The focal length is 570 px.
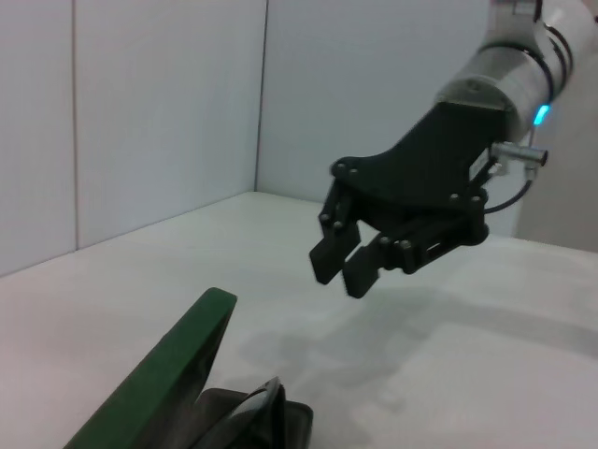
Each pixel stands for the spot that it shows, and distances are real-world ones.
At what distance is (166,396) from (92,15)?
41.9cm

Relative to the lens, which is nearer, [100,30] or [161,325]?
[161,325]

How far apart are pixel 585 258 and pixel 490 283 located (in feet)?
0.673

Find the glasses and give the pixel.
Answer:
[268,410]

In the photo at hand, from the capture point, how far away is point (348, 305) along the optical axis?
0.505 m

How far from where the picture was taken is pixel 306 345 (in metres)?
0.426

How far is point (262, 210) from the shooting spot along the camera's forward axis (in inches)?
31.56

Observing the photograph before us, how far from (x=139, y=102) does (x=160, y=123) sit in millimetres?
47

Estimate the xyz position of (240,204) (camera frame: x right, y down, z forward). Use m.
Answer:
(-0.076, -0.033, 0.826)

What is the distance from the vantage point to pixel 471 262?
0.660 m

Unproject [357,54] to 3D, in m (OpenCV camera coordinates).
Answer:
(0.092, -0.248, 0.820)

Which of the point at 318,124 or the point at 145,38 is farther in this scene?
the point at 318,124

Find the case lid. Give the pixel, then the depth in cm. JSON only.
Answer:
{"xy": [173, 369], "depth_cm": 23.5}

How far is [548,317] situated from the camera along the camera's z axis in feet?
1.710

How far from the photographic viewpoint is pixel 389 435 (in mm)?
330

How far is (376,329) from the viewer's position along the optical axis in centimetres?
46.2

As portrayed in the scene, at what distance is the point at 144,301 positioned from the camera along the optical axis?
0.474 metres

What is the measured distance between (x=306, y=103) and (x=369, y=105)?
0.330 ft
